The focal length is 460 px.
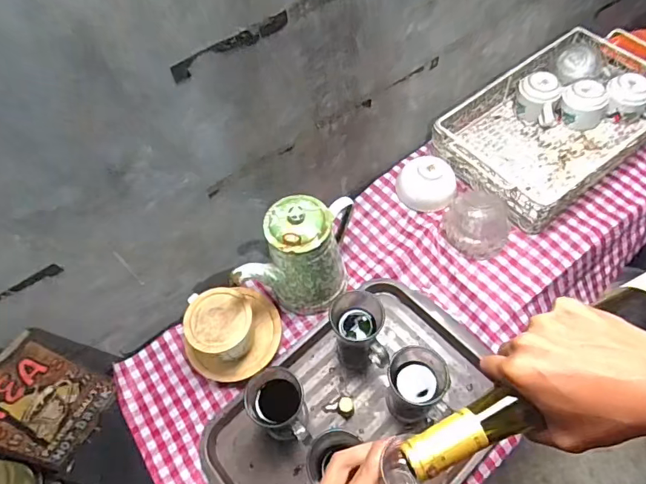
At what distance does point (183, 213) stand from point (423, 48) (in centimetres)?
45.2

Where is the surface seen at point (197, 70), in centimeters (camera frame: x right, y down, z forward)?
(-13.8, -18.8, 50.2)

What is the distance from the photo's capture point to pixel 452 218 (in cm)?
79.3

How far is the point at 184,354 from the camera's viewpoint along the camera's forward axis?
75.8cm

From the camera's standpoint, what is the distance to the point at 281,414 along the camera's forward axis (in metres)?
0.583

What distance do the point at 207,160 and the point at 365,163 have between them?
0.344 meters

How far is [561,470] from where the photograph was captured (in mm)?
1281

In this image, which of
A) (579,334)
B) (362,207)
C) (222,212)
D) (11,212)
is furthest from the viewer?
(362,207)

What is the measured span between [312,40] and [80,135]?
0.293m

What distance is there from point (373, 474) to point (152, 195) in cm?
42.6

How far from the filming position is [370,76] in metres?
0.695

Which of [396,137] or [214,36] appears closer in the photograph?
[214,36]

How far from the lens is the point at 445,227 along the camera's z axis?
0.808 metres

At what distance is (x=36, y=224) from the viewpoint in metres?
0.510

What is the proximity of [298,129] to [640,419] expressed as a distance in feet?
1.748

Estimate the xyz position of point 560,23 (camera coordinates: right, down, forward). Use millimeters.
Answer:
(484, -446, 934)

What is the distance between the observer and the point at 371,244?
2.791ft

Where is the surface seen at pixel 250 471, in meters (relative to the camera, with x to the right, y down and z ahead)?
(-0.107, 0.338, 0.675)

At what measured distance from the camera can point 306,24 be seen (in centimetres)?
54.9

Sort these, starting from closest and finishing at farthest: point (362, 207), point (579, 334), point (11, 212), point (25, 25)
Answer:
point (579, 334) < point (25, 25) < point (11, 212) < point (362, 207)

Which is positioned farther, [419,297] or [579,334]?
[419,297]

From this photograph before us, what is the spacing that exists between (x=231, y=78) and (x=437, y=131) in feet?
1.485
